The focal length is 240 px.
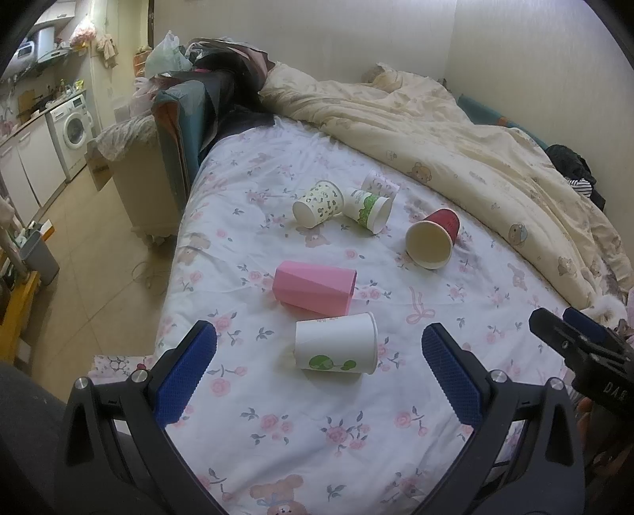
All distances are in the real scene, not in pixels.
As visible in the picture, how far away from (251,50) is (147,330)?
137.7 centimetres

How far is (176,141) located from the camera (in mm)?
418

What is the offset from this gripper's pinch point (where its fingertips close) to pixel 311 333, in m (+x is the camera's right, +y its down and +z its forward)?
(-0.007, 0.045, 0.107)

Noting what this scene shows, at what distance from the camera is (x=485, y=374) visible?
6.4 cm

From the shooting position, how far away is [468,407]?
61 millimetres

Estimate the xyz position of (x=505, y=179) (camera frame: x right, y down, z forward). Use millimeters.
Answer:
(580, -234, 568)

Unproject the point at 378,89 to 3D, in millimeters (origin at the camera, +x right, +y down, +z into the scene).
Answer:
(324, -896, 1080)

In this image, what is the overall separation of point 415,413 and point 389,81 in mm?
1429

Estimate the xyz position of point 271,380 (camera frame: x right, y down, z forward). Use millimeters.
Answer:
(-52, 139, 239)

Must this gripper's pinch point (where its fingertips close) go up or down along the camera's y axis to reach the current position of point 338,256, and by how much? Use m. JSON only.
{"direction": "up", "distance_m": 0.032}

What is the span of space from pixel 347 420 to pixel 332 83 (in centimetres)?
145.4

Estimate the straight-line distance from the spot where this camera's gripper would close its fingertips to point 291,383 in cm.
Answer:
15.7

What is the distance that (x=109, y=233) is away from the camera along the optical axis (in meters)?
0.998

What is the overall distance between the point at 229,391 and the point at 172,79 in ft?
2.680

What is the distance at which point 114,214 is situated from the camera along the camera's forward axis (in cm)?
109.7

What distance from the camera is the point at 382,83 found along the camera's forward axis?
1.070m

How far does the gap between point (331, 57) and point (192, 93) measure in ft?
4.122

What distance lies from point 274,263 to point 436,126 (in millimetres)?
868

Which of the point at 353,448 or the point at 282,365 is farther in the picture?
the point at 282,365

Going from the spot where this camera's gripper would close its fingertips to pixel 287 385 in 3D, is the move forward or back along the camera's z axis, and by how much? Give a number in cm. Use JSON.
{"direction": "forward", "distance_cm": 10.8}

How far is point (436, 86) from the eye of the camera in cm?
104.7

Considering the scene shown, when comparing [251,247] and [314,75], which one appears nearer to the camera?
[251,247]

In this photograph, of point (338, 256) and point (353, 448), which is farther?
point (338, 256)

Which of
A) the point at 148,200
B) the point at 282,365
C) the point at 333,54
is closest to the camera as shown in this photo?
the point at 282,365

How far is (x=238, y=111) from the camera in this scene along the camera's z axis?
0.877m

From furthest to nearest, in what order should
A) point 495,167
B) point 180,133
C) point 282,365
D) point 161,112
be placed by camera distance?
1. point 495,167
2. point 180,133
3. point 161,112
4. point 282,365

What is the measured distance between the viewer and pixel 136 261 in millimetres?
895
